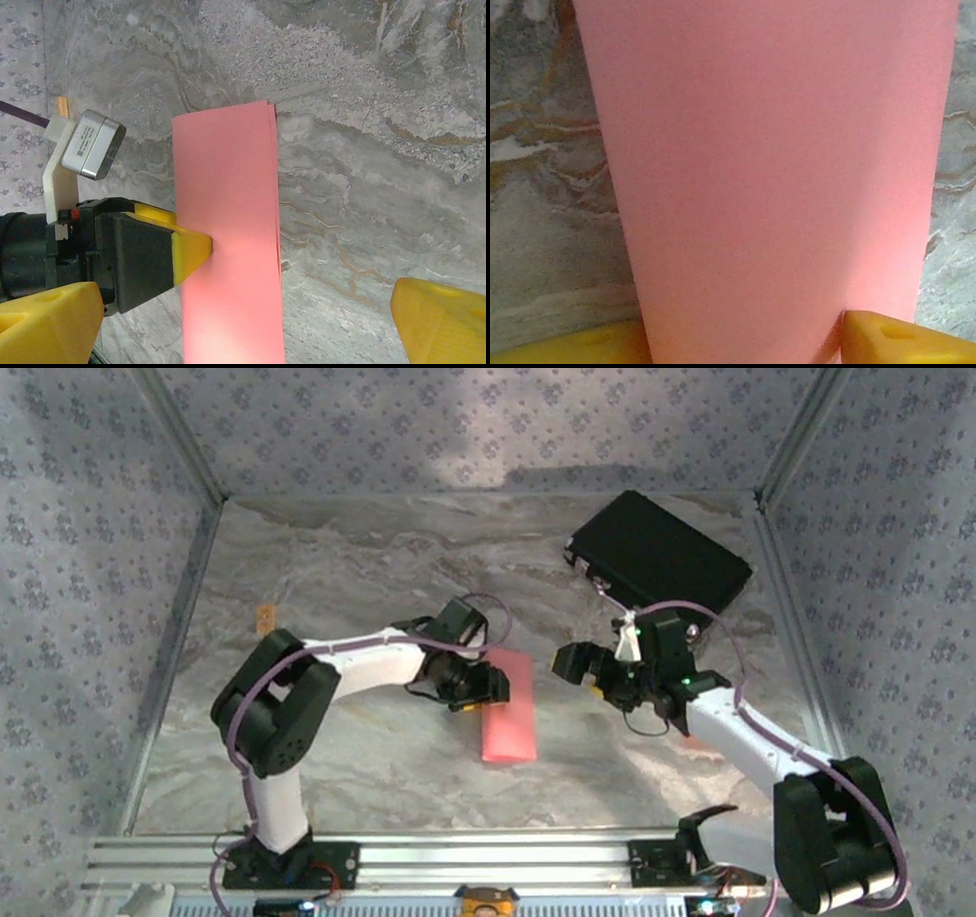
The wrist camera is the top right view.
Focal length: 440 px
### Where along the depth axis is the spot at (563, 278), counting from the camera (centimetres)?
approx. 7.8 centimeters

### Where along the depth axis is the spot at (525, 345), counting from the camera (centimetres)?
approx. 7.6 centimeters

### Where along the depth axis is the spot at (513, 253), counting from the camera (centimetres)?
approx. 7.2 centimeters

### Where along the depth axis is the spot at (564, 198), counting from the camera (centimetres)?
approx. 7.3 centimeters

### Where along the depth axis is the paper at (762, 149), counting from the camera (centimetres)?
approx. 7.6 centimeters

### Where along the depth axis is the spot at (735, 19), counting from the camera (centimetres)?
approx. 6.5 centimeters

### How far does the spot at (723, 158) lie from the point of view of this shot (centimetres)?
approx. 7.3 centimeters

